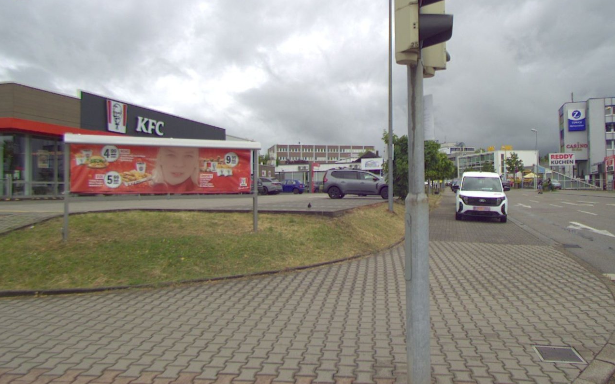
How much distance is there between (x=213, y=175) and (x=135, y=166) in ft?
4.35

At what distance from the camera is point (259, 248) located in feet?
26.5

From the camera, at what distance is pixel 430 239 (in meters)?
10.8

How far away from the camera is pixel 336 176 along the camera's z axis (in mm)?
26364

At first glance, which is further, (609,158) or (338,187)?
(609,158)

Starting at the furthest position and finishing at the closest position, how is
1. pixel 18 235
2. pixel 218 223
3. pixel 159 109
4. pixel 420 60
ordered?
1. pixel 159 109
2. pixel 218 223
3. pixel 18 235
4. pixel 420 60

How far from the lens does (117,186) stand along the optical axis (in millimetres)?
8317

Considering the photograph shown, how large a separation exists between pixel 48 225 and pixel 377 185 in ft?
61.4

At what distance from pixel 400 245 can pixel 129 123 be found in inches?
1004

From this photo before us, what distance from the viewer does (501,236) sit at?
11.6 meters

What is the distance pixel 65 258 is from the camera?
7.15 m

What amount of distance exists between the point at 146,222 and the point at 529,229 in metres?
10.2

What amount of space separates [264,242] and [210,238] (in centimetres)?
91

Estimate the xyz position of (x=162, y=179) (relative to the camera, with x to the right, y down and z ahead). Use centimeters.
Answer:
(-250, -21, 861)

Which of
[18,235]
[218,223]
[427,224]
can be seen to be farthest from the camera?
[427,224]

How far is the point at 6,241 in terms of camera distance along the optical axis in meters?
7.94

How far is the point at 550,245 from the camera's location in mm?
9721

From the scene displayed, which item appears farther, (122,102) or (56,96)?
(122,102)

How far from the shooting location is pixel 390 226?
12.0 meters

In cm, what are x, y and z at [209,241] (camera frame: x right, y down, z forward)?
(-160, 79, 814)

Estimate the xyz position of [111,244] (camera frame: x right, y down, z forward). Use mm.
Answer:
(-3032, 779, 7797)

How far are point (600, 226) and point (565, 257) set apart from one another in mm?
7223

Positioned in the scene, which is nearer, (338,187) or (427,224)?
(427,224)
